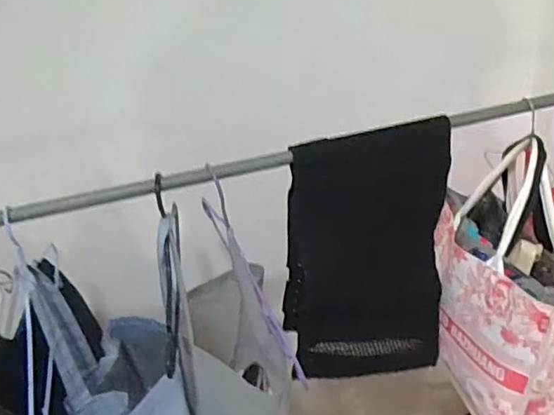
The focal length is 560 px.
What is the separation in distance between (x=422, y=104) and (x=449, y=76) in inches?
3.29

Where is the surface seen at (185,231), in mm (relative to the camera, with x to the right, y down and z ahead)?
(-189, 50, 1154)

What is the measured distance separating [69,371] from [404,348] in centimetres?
56.1

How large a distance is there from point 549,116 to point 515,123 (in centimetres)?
19.6

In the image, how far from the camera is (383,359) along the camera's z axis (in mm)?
1003

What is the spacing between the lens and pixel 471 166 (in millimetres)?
1127

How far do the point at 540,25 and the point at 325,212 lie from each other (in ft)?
2.21

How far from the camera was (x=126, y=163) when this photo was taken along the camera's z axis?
1148 millimetres

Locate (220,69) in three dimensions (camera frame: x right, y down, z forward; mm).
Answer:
(-124, -301, 1226)

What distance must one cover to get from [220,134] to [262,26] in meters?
0.25

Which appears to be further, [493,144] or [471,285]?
[493,144]

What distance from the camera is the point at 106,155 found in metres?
1.12

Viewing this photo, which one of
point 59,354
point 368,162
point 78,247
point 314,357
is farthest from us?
point 78,247

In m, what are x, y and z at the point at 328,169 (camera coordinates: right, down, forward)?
(0.077, -0.056, 0.839)

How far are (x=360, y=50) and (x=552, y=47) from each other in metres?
0.40

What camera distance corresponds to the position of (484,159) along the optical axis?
111.9 centimetres

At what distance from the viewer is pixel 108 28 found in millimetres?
1069

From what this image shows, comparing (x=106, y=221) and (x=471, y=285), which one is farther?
(x=106, y=221)

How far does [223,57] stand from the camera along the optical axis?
121.7 centimetres

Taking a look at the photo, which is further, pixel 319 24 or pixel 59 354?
pixel 319 24

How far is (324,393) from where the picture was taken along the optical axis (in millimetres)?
1406

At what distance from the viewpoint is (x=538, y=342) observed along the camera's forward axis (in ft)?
2.69

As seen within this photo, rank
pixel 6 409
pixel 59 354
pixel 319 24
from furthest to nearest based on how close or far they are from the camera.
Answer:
pixel 319 24 → pixel 59 354 → pixel 6 409
